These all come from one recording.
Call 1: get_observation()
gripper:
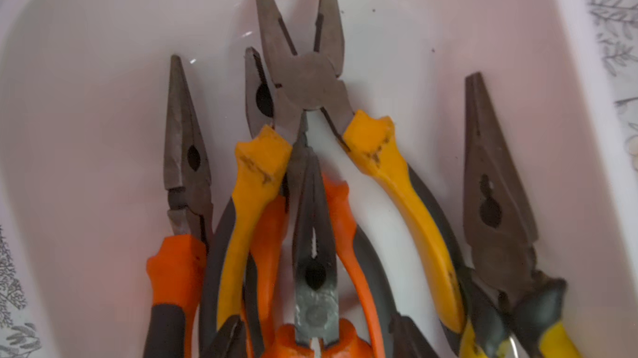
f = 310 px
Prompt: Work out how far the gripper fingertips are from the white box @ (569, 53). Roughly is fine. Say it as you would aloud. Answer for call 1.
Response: nine centimetres

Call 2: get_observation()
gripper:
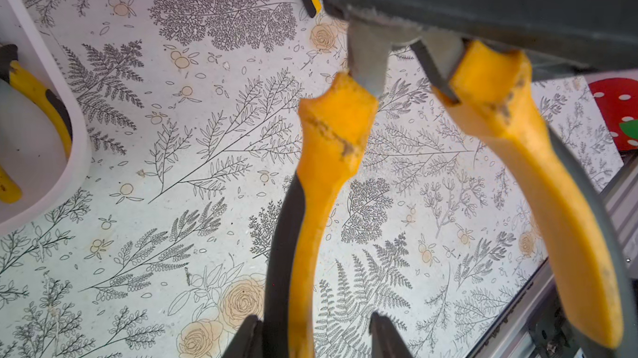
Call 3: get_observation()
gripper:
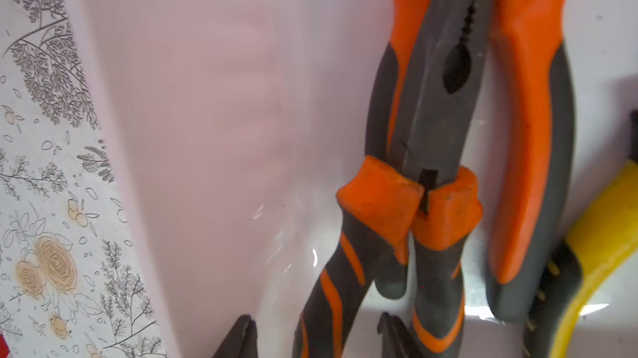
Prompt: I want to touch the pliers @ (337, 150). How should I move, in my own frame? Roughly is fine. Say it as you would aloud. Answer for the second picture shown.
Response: zero centimetres to the right, five centimetres up and zero centimetres forward

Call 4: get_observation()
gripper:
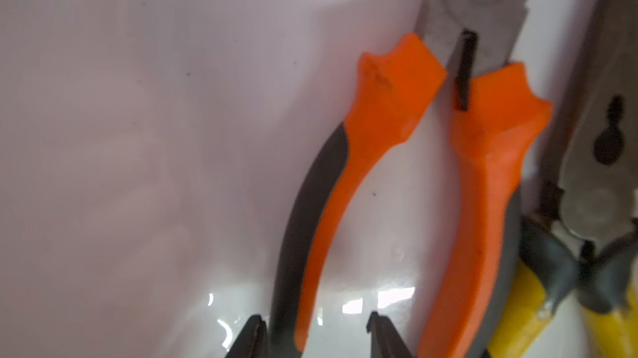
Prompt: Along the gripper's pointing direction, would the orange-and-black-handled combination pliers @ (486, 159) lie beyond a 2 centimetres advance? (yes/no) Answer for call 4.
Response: no

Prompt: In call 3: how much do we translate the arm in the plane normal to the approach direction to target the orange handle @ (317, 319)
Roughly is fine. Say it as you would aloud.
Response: zero centimetres to the left and one centimetre up

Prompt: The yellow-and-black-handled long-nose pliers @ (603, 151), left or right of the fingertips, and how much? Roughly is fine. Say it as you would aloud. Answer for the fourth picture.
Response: eight centimetres to the right

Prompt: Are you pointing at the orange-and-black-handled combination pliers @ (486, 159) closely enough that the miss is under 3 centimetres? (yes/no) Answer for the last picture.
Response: no

